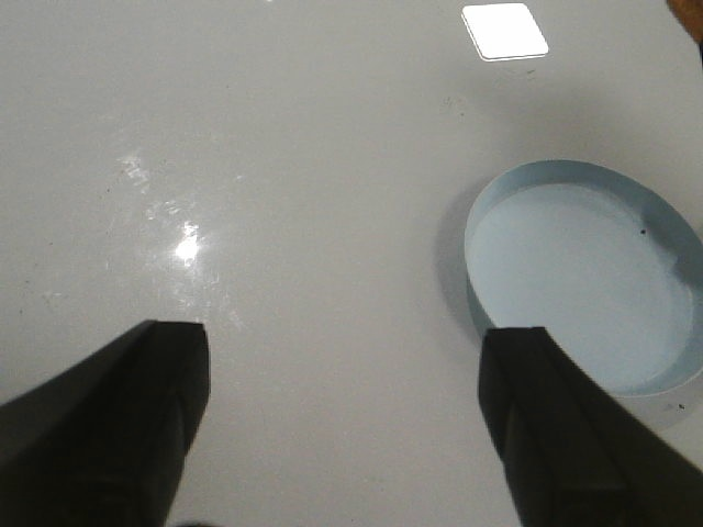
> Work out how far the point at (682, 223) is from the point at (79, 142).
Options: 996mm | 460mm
460mm
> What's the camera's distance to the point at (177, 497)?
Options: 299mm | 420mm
299mm
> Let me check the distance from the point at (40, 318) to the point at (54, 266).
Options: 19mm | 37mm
37mm
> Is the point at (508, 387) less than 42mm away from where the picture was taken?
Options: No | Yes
No
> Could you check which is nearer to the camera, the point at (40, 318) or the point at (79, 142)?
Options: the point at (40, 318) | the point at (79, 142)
the point at (40, 318)
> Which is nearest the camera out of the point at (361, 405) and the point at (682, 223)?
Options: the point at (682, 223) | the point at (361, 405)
the point at (361, 405)
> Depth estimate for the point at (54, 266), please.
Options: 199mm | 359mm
359mm
